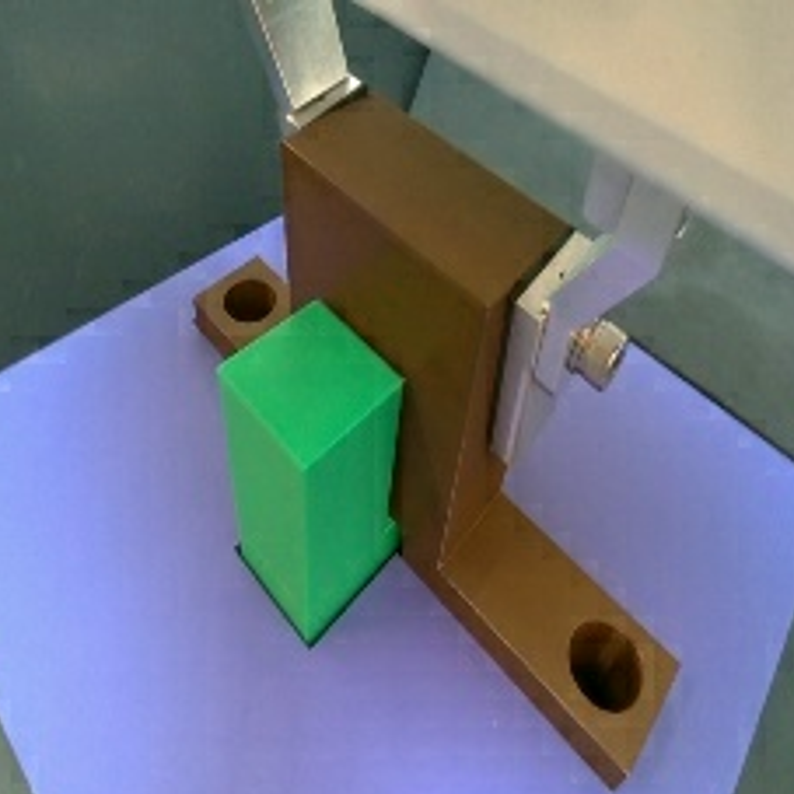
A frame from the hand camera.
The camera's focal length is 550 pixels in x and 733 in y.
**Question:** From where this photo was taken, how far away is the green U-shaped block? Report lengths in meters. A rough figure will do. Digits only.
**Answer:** 0.12

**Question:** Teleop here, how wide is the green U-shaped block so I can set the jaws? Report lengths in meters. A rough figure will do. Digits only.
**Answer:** 0.04

